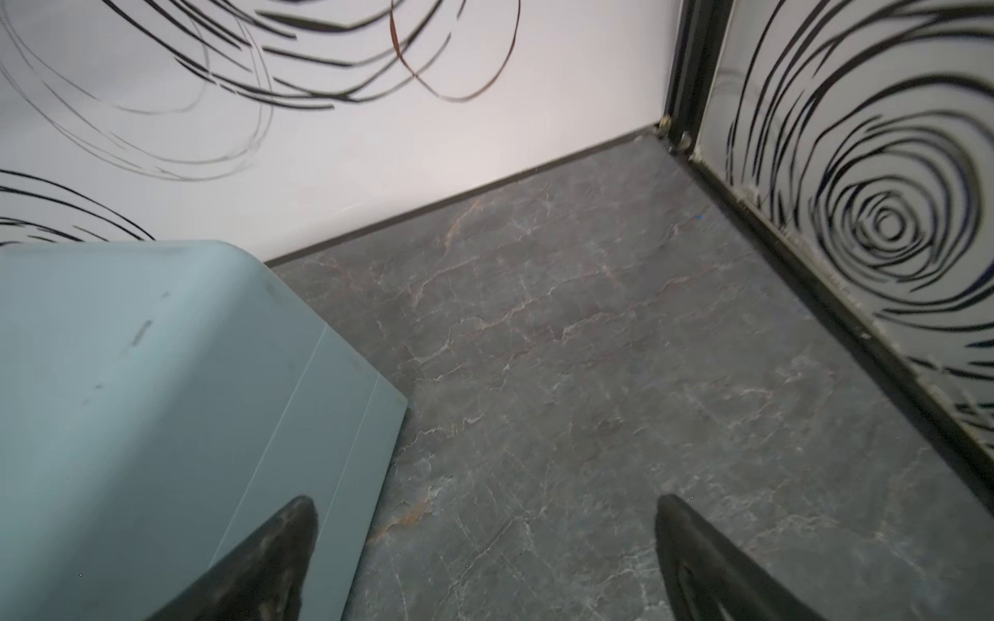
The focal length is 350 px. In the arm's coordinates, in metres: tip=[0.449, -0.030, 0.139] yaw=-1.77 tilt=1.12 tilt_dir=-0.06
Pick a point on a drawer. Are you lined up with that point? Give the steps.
Drawer: pixel (135, 403)
Spot straight below the gripper: (548, 547)
Gap right in the image ≈ -0.103 m
Gap up in the image ≈ 0.024 m
Image right, in the arm's axes = (cos(yaw), sin(yaw)) = (cos(-1.77), sin(-1.77)) = (-0.198, -0.980)
Image up, in the arm's axes = (-sin(yaw), cos(yaw)) = (0.980, -0.198)
Move = gap right × image right + gap up × image up = -0.103 × (-0.198, -0.980) + 0.024 × (0.980, -0.198) = (0.044, 0.096) m
Goal = tip + move = (0.449, -0.030) + (0.044, 0.096) = (0.493, 0.066) m
Distance to move = √(0.044² + 0.096²) = 0.106 m
Lined up (within 0.02 m)? 0.106 ≥ 0.02, so no
